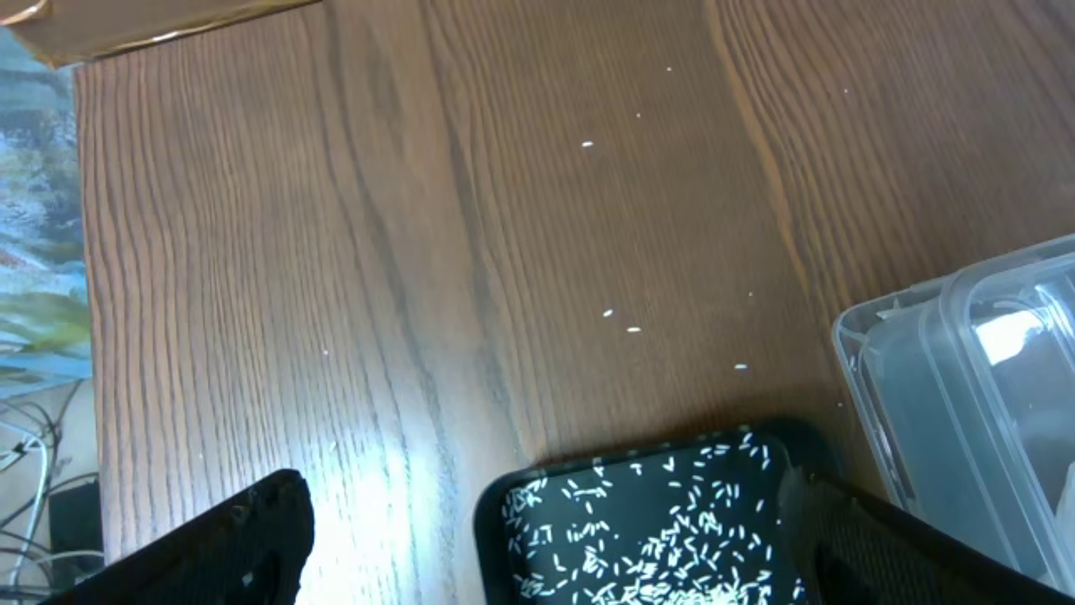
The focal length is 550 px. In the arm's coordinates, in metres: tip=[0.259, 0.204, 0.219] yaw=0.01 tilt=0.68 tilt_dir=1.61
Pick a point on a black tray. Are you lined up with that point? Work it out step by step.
Black tray: pixel (644, 498)
Spot straight below the gripper: (549, 446)
Error right in the picture ~ 0.054 m
Error up in the picture ~ -0.028 m
Picture right, in the arm's axes = (cos(yaw), sin(yaw)) = (cos(0.01), sin(0.01)) = (1.000, 0.010)
Picture up, in the arm's axes = (-sin(yaw), cos(yaw)) = (-0.010, 1.000)
Move = error right * picture right + error up * picture up = 0.054 * (1.000, 0.010) + (-0.028) * (-0.010, 1.000) = (0.054, -0.027) m
New position = tip + move = (0.259, 0.204) + (0.054, -0.027) = (0.313, 0.177) m
Distance to move = sqrt(0.054**2 + (-0.027)**2) = 0.060 m
Lined up (within 0.02 m)? 0.060 >= 0.02, so no
